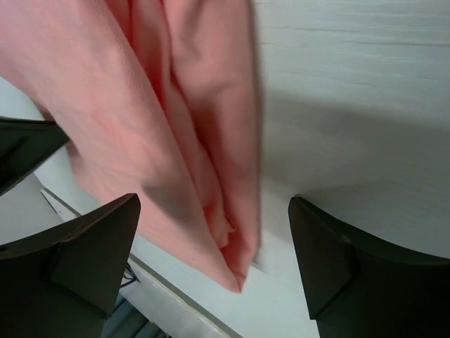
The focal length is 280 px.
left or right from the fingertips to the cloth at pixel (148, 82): Left.
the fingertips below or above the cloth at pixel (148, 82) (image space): Below.
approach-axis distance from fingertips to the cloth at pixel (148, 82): 22 mm.
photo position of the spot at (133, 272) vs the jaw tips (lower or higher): Lower.
